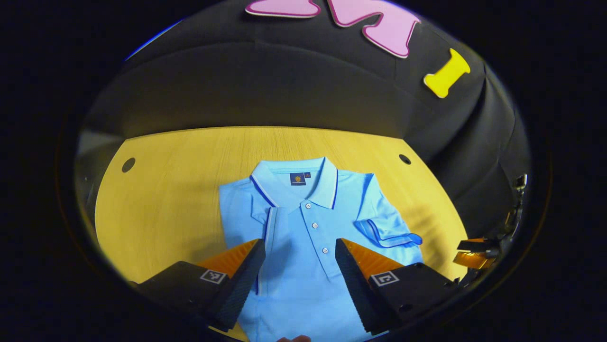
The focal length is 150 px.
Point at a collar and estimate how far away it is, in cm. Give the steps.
Position in the image: (275, 191)
Edges: (255, 186), (336, 182)
Span in the image = √((336 - 255)² + (186 - 182)²) = 81 px
Physical span ≈ 15.5 cm
Depth = focal length · physical span / span in the image = 150 · 15.5 / 81 = 28.7 cm
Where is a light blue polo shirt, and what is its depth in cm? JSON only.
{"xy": [304, 203], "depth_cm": 25.6}
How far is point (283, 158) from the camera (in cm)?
33.3
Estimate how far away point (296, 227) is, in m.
0.224
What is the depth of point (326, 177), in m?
0.304
